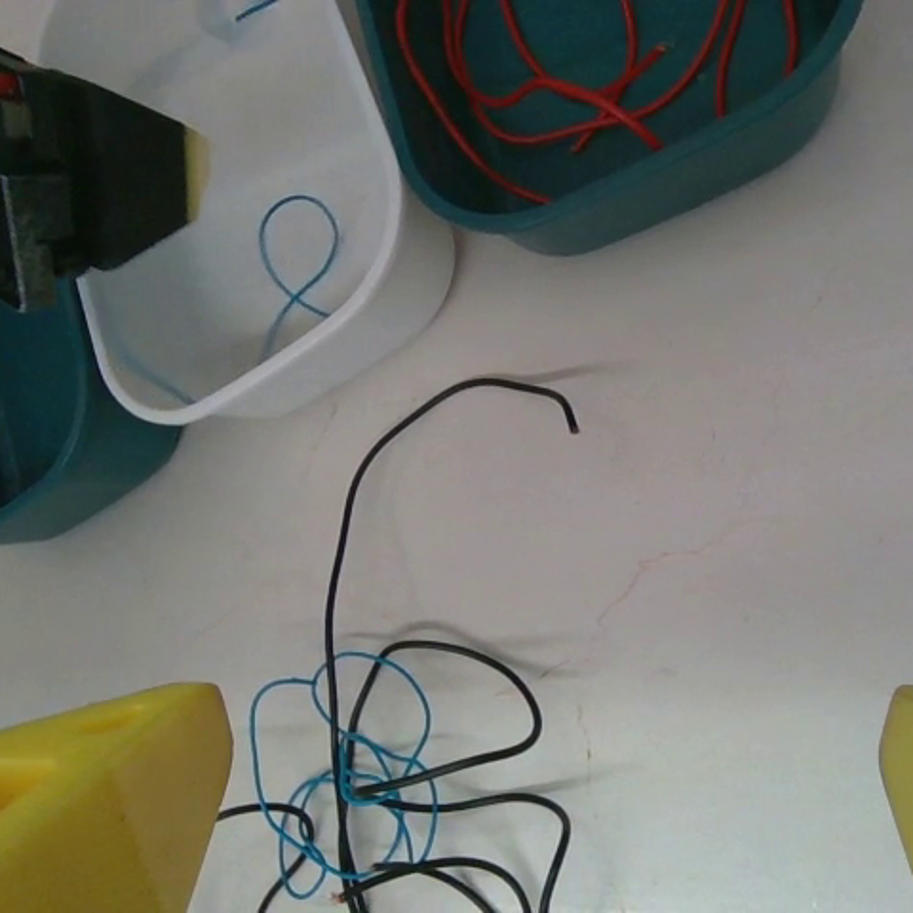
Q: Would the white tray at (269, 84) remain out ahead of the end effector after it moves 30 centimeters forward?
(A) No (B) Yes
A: (B) Yes
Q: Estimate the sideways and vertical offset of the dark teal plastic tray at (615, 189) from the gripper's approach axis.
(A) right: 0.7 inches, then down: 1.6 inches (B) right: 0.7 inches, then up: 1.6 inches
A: (B) right: 0.7 inches, then up: 1.6 inches
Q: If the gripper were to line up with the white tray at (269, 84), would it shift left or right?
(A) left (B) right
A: (A) left
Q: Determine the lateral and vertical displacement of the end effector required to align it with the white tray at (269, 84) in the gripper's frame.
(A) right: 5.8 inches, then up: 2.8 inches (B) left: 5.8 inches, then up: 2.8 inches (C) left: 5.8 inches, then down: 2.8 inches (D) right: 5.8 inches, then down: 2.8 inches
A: (B) left: 5.8 inches, then up: 2.8 inches
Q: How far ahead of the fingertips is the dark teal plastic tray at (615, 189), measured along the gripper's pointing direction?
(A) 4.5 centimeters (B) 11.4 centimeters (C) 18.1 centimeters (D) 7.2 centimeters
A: (C) 18.1 centimeters
